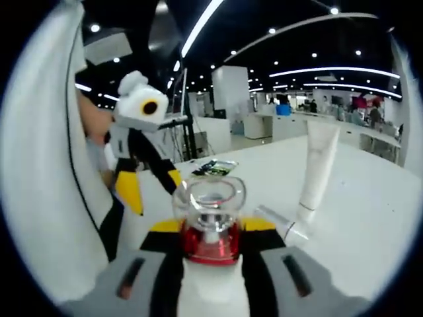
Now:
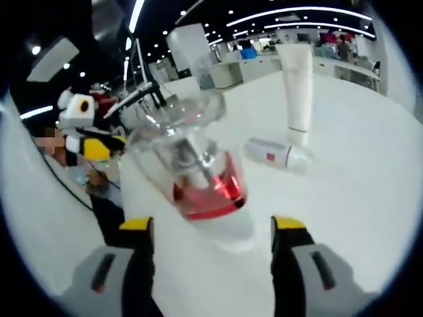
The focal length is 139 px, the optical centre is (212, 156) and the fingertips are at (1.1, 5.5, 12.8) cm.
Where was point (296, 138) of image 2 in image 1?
[303, 214]
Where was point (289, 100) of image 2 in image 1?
[306, 178]
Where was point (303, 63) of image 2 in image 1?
[328, 143]
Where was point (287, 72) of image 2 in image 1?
[312, 152]
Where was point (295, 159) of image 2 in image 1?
[294, 234]
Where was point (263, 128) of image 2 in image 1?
[276, 196]
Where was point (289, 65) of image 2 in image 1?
[315, 145]
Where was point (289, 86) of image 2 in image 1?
[310, 164]
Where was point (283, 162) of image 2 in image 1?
[283, 234]
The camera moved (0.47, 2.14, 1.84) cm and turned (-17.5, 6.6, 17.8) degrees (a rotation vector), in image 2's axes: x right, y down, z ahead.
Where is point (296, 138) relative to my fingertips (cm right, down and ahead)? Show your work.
Match in image 1: (303, 214)
Lens distortion: too large to triangulate
Depth by eye ~ 22.8 cm
Right of the camera ~ 16.0 cm
Down from the camera ~ -3.6 cm
Offset = (right, down, depth) - fingertips = (16.0, -3.6, 22.8) - (1.1, 5.5, 12.8) = (14.9, -9.1, 10.0) cm
Is that point where the fingertips would close? no
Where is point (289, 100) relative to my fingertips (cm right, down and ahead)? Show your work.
Match in image 1: (306, 178)
Lens distortion: too large to triangulate
Depth by eye ~ 19.6 cm
Right of the camera ~ 13.2 cm
Down from the camera ~ -9.6 cm
Offset = (right, down, depth) - fingertips = (13.2, -9.6, 19.6) - (1.1, 5.5, 12.8) = (12.1, -15.1, 6.8) cm
Is that point where the fingertips would close? no
